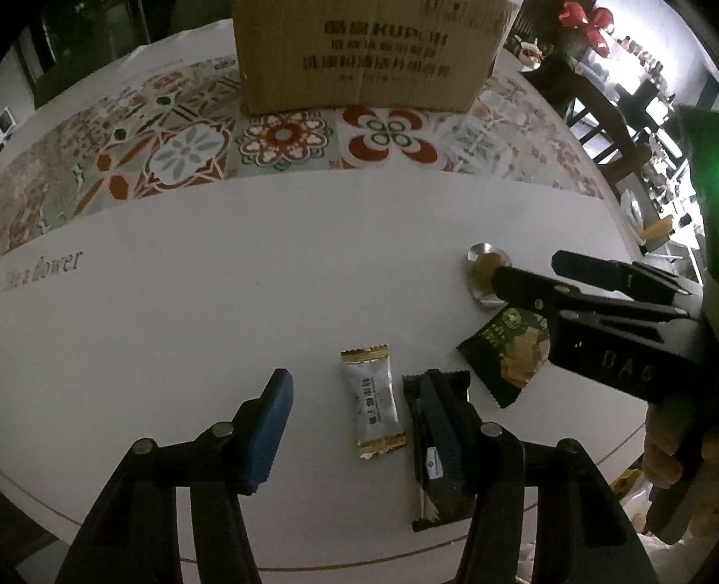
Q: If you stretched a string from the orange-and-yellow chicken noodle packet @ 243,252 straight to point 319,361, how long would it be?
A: Not found
Q: closer one? point 366,164 / the white-and-gold snack packet
A: The white-and-gold snack packet
